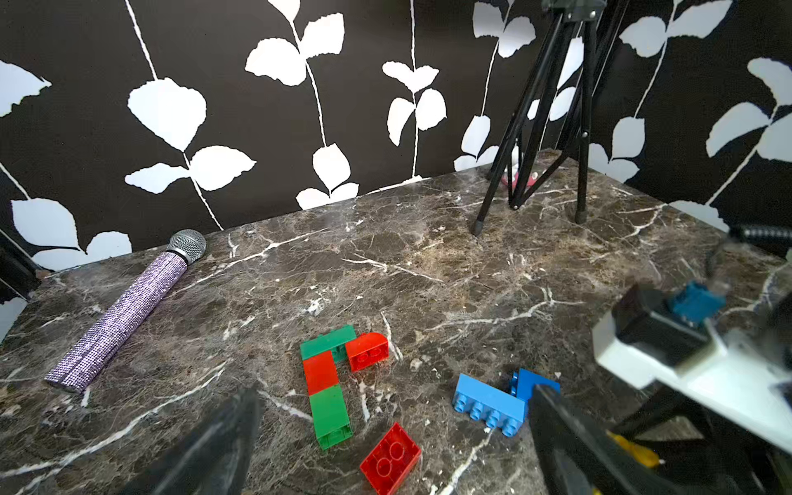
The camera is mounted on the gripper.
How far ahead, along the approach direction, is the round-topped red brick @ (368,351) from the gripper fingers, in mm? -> Roughly 165 mm.
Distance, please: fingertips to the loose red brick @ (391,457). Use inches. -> Estimated at 8.0 in.
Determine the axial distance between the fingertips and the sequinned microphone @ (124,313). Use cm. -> Approx. 21.4 cm.
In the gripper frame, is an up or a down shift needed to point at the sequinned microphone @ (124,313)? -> The gripper should go down.
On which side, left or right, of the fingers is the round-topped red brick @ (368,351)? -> It's left for the round-topped red brick @ (368,351).
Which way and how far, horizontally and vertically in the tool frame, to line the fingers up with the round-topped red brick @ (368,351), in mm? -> It's 24 mm left and 158 mm down.
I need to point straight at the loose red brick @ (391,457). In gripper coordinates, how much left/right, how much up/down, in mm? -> Move the gripper 2 mm right and 187 mm down.
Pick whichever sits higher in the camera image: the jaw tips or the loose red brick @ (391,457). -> The jaw tips are higher in the camera image.
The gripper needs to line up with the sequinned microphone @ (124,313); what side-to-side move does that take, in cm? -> Around 33.7 cm left.
